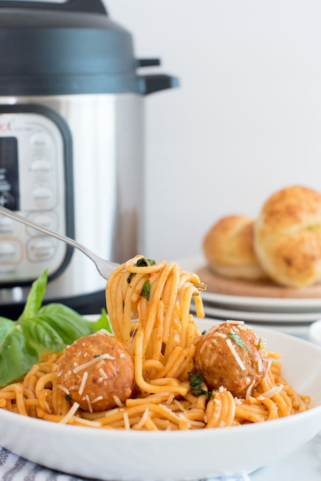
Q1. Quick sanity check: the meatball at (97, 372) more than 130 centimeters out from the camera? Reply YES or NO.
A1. NO.

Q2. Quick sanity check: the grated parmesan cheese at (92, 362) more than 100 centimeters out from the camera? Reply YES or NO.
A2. NO.

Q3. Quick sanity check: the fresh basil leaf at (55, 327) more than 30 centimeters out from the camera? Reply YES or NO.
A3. YES.

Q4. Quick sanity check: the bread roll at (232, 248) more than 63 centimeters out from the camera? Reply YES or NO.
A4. YES.

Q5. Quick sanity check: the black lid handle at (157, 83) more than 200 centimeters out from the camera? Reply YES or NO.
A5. NO.

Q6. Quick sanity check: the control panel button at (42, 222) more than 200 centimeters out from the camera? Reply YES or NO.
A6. NO.

